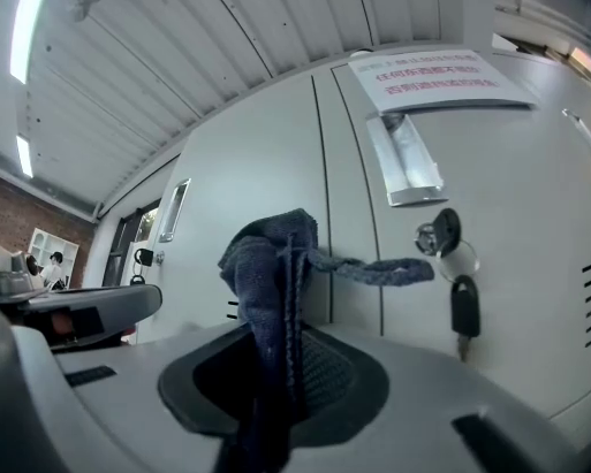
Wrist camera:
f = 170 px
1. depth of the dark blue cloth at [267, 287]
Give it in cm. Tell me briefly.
The z-distance from the camera to the dark blue cloth at [267, 287] is 8.9 cm.
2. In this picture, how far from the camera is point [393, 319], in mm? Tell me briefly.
Point [393, 319] sits 93 mm from the camera.
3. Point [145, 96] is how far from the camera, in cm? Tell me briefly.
In camera coordinates, point [145, 96] has a depth of 88.8 cm.
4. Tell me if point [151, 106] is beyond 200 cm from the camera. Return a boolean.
false
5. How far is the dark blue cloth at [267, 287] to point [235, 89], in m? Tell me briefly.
From the dark blue cloth at [267, 287] to point [235, 89] it is 1.543 m.
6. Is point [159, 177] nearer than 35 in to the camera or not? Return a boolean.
false
